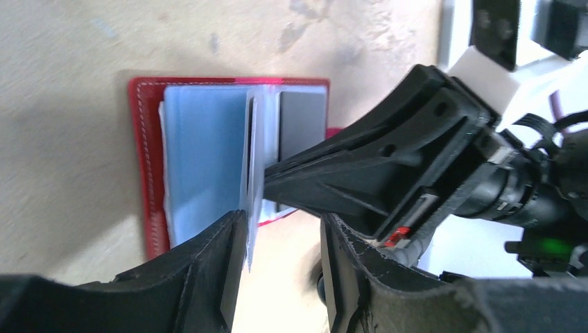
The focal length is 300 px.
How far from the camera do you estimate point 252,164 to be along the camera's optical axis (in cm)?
18.2

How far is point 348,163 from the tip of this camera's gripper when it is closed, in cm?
5.2

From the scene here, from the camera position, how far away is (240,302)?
225 mm

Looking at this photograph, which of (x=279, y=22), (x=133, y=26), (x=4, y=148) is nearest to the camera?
(x=4, y=148)

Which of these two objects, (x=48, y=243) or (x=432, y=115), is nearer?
(x=48, y=243)

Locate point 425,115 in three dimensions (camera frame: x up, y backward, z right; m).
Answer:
(0.028, -0.157, 0.067)

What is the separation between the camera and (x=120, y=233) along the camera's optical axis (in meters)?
0.141

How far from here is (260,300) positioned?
246 mm

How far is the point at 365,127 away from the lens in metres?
0.177

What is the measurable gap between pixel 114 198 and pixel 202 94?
67mm

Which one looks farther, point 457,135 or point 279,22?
point 279,22

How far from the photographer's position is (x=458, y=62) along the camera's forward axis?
0.583 feet

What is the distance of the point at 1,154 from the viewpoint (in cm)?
10.2

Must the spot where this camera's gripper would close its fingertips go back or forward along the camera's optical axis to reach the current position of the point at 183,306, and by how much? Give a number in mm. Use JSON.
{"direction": "back", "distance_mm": 83}

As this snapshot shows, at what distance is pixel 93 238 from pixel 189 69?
0.299 feet

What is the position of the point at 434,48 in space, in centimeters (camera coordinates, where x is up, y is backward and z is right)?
(18.9, -46.6, 21.4)

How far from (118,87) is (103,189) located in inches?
1.78

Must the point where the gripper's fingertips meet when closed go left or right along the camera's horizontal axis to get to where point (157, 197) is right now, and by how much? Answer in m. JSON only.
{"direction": "left", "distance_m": 0.064}

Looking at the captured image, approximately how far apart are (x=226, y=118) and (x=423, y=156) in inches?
4.46

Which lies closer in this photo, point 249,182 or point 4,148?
point 4,148

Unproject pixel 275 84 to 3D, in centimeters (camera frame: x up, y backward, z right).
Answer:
(5.7, -19.9, -1.5)

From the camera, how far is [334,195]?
0.190 meters

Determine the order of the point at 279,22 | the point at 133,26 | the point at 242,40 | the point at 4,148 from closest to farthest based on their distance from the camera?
1. the point at 4,148
2. the point at 133,26
3. the point at 242,40
4. the point at 279,22

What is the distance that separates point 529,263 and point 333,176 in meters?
0.162

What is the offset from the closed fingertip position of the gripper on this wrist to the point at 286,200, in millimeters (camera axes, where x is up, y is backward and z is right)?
(4, -43, 0)

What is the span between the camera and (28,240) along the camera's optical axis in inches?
4.47

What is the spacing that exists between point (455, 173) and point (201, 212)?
0.482 ft
